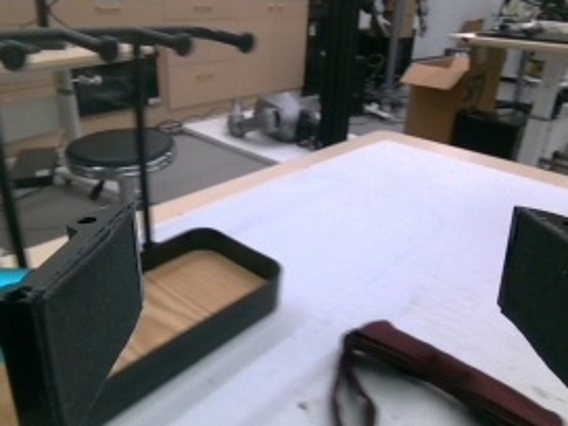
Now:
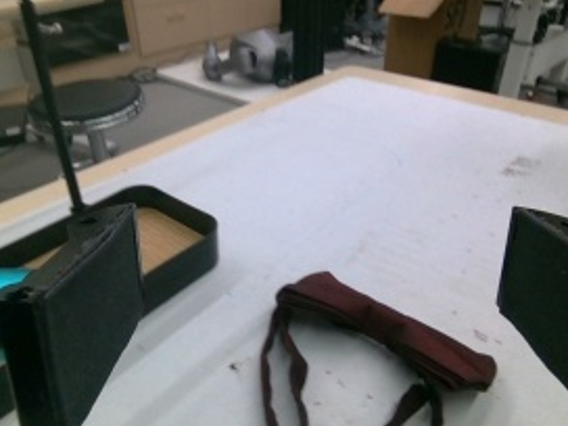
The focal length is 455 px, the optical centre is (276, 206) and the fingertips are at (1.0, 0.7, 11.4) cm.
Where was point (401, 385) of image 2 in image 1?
out of view
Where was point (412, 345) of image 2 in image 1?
[480, 393]
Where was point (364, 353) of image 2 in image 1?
[429, 402]
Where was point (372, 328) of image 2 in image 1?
[438, 377]
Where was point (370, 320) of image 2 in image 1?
[436, 368]
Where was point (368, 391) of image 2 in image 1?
out of view
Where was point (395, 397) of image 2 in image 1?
out of view
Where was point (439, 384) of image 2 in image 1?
out of view
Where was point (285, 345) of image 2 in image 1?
[352, 387]
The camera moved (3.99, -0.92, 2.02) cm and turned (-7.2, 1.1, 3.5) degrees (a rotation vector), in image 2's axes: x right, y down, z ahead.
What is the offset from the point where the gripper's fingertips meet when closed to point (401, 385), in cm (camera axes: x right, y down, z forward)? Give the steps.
Match in image 1: out of view, so can't triangulate
Depth ~ 24.2 cm
Right of the camera = (x - centre x) * depth / focal length = (401 - 276) * 24.2 / 455 = 6.6 cm
Down from the camera = (y - centre y) * depth / focal length = (385 - 206) * 24.2 / 455 = 9.5 cm
From the fingertips = (right, down, depth) - fingertips = (6.6, 9.5, 24.2) - (1.0, 0.7, 11.4) = (5.6, 8.8, 12.8) cm
Would closing now pinch that exact spot? no
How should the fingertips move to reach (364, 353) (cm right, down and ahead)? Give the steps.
Match in image 1: (429, 402)
Lens distortion: small
Corrected for the turn = (429, 402) rotated by (7.2, -1.1, -3.5) degrees = (422, 328)
Parallax in x = 422 - 364 = 58 px
Pixels from centre = 422 - 276 = 146 px
Depth = (focal length * move right - pixels from centre * move ahead) / parallax = (455 * 3.99 - 146 * 2.02) / 58 = (1815.45 - 294.92) / 58 = 1520.53 / 58 = 26.2 cm
Right of the camera = (x - centre x) * depth / focal length = (364 - 276) * 26.2 / 455 = 5.1 cm
Down from the camera = (y - centre y) * depth / focal length = (353 - 206) * 26.2 / 455 = 8.5 cm
From the fingertips = (right, down, depth) - fingertips = (5.1, 8.5, 26.2) - (1.0, 0.7, 11.4) = (4.1, 7.8, 14.8) cm
Would closing now pinch that exact spot? no
